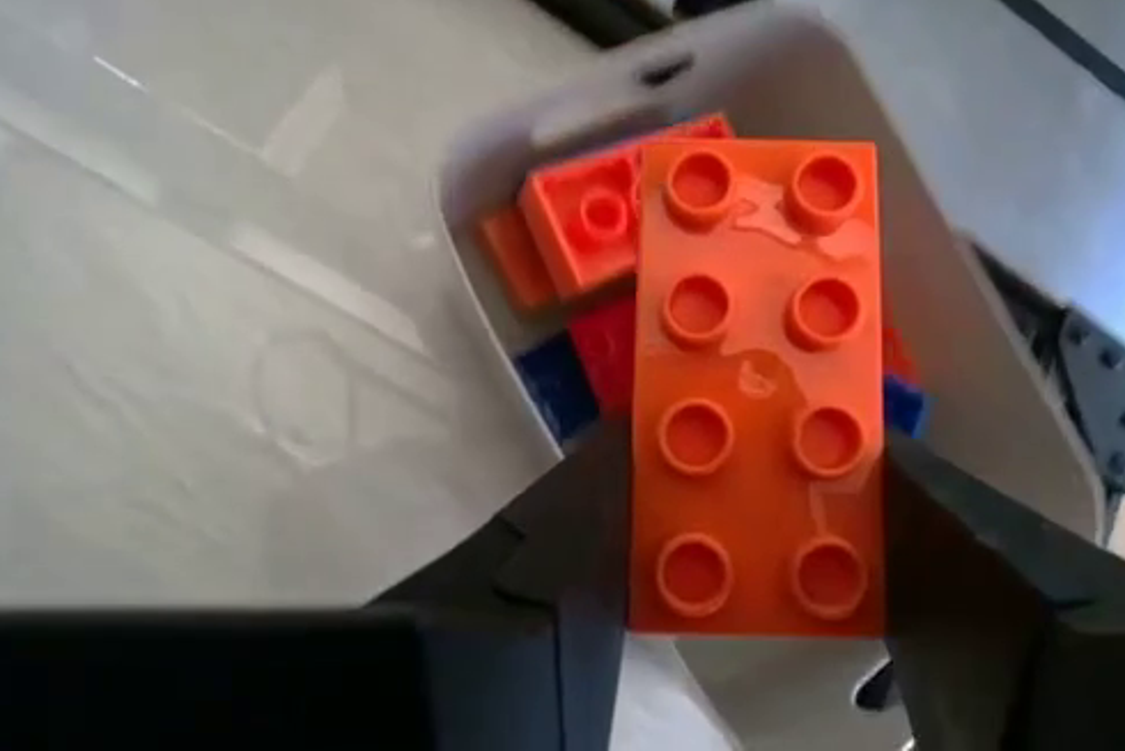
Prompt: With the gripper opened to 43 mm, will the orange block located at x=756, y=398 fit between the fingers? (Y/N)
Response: Y

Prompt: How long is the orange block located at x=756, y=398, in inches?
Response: 2.5 in

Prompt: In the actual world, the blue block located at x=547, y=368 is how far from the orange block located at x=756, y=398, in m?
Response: 0.122 m

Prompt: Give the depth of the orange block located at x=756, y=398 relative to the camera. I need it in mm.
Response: 98 mm

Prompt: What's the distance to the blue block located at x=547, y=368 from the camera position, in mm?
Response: 211 mm

